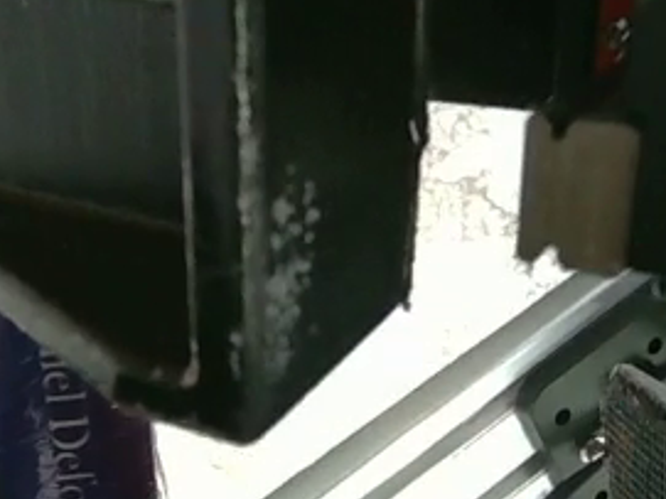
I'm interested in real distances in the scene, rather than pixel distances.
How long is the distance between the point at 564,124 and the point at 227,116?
0.021 m

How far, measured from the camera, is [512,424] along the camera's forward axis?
0.319 m

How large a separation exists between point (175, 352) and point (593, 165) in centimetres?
2.5

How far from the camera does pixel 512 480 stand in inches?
12.85

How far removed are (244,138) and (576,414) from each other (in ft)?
0.956

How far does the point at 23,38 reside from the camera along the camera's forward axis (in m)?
0.066

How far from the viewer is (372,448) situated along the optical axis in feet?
0.982

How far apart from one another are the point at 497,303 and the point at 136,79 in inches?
9.89

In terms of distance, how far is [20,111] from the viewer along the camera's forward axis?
0.225 feet

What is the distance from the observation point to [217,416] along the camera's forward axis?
5.1 centimetres

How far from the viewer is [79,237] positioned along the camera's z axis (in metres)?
0.066

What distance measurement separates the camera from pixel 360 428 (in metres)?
0.296

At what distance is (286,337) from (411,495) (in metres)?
0.271

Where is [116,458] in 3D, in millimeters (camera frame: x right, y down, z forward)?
(-23, 22, 102)

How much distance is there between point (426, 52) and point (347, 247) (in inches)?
0.52

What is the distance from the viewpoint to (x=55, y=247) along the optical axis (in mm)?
66

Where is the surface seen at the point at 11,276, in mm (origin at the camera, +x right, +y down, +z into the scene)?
(-22, 2, 65)

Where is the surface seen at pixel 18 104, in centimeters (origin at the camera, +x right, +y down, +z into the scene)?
(-2.2, -1.0, 6.8)
